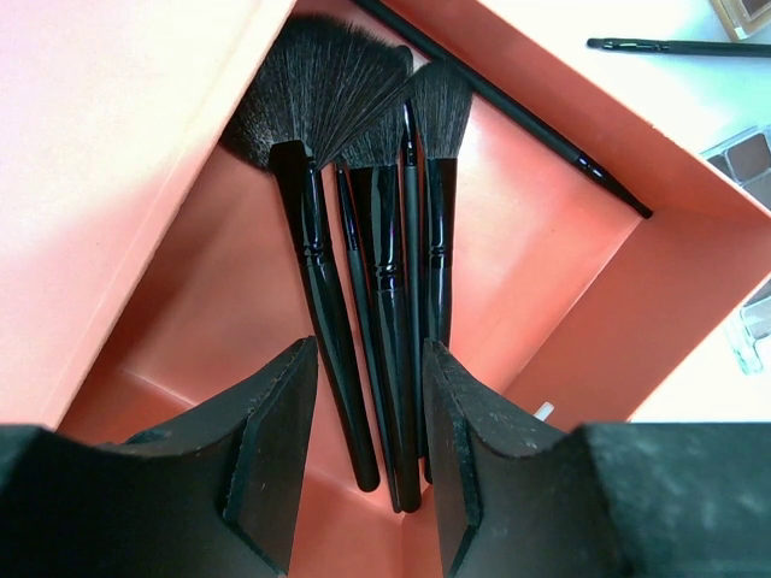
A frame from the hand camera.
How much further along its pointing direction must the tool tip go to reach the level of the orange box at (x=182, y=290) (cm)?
3.9cm
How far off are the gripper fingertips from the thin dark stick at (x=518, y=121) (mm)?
96mm
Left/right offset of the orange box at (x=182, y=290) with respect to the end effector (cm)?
7.6cm to the left
